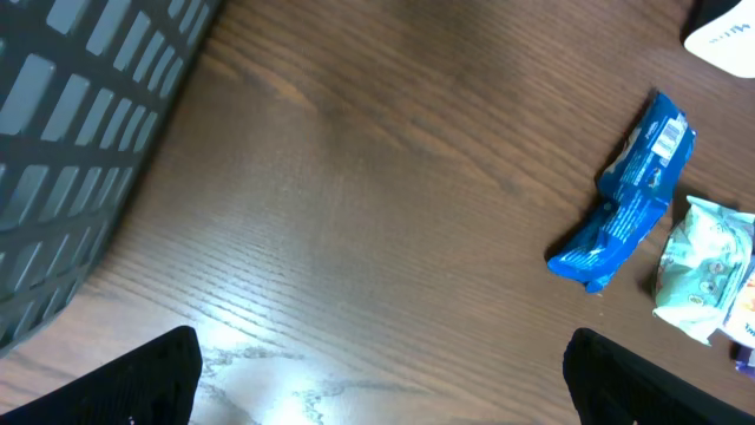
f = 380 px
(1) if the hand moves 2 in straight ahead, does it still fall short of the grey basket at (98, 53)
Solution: Yes
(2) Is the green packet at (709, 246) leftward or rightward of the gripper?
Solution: right
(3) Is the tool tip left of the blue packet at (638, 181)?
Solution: Yes
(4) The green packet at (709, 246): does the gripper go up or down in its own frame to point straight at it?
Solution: down
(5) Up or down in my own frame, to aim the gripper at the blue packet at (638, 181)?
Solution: down
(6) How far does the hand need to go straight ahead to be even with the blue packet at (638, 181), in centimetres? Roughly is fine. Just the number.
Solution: 21
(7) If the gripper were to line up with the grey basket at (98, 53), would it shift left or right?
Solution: left
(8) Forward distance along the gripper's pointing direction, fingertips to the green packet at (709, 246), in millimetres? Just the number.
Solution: 205
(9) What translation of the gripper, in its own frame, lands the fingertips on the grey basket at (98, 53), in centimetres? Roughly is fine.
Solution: left: 12, up: 6 and forward: 11
